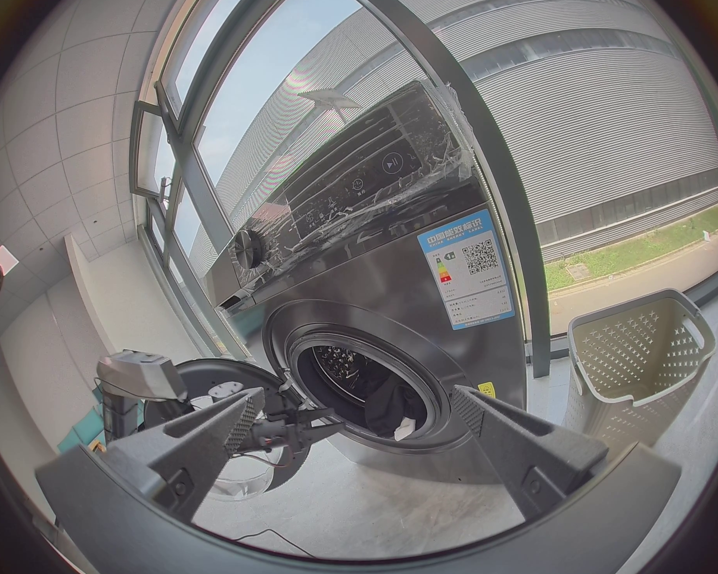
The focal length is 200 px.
What distance separates the point at x=263, y=208 from the camera?
Close to 9.7 in.

How far is the point at x=384, y=399 from where the picture was taken?
Roughly 14.8 in from the viewpoint.

Can you tell how far the point at x=337, y=324 is from the camera?
The camera is 11.3 in from the point at x=337, y=324.

Is the point at x=363, y=290 in front of the point at x=192, y=367, as seen from the camera? Answer yes or no.
Yes.

Need depth of the point at x=475, y=326 from the camera.
Roughly 7.6 in from the viewpoint.

